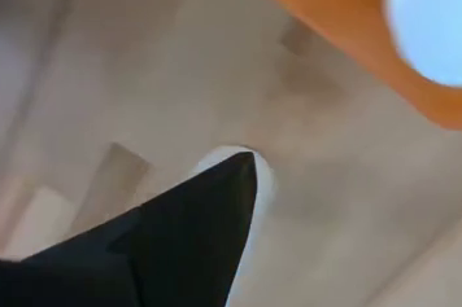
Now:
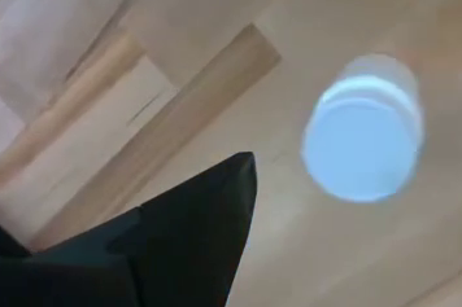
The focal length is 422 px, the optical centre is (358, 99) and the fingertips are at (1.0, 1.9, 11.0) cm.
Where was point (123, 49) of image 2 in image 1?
[20, 185]
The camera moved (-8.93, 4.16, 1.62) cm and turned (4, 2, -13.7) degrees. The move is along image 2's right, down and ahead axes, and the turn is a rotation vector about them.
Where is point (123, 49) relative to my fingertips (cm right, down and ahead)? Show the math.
Same point in image 1: (20, 185)
Lens distortion: small
With the camera's turn undone = (20, 185) rotated by (-4, -2, 13.7) degrees = (-23, 131)
Shift in x = -23 − 123 = -146 px
Pixels from centre = -23 − 358 = -381 px
Depth = (focal length × move right − pixels from centre × move ahead) / shift = (422 × (-8.93) − (-381) × 1.62) / (-146) = (-3768.46 − (-617.22)) / (-146) = -3151.24 / (-146) = 21.6 cm
Right of the camera = (x − centre x) × depth / focal length = (123 − 358) × 21.6 / 422 = -12.0 cm
Down from the camera = (y − centre y) × depth / focal length = (49 − 99) × 21.6 / 422 = -2.6 cm
Offset = (right, down, depth) − fingertips = (-12.0, -2.6, 21.6) − (1.0, 1.9, 11.0) = (-13.0, -4.5, 10.6) cm
Would closing now pinch that exact spot? no
